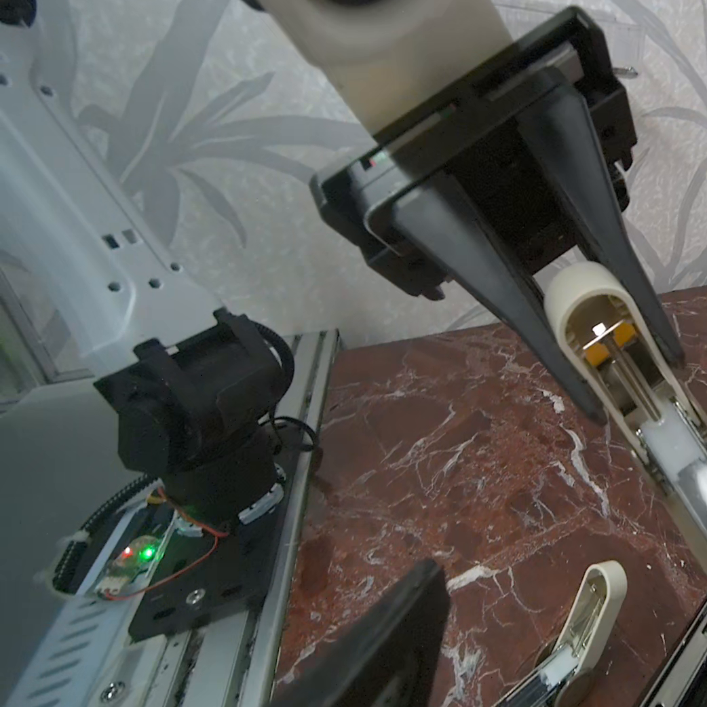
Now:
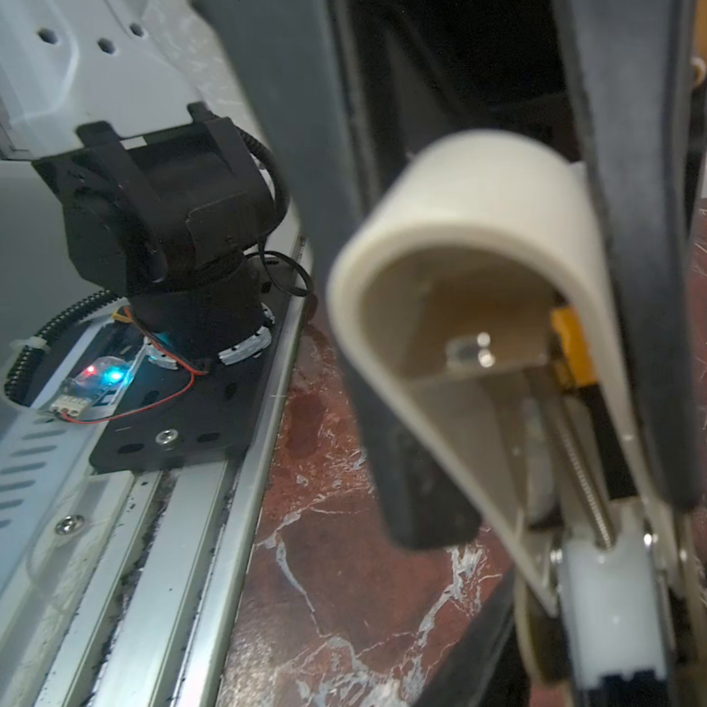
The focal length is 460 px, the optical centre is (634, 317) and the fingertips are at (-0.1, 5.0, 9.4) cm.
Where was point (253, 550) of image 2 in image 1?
[273, 688]
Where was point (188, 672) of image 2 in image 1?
out of view
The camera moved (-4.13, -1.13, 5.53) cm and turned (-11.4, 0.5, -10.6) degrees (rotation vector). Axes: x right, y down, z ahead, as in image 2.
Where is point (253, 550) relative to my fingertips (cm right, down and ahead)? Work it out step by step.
Same point in image 1: (273, 688)
Lens distortion: small, but non-square pixels can throw off triangulation
Depth ≈ 24.7 cm
Right of the camera ≈ -20.5 cm
Down from the camera ≈ 11.7 cm
Offset = (right, down, depth) − fingertips = (-20.5, 11.7, 24.7) − (-0.1, 5.0, 9.4) = (-20.4, 6.7, 15.3) cm
Between the fingers? no
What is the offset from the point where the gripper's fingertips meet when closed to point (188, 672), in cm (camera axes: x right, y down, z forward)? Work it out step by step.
Same point in image 1: out of view, so can't triangulate
Depth ≈ 20.6 cm
Right of the camera ≈ -20.1 cm
Down from the camera ≈ 14.9 cm
Offset = (right, down, depth) − fingertips = (-20.1, 14.9, 20.6) − (-0.1, 5.0, 9.4) = (-20.0, 9.9, 11.2) cm
Between the fingers? no
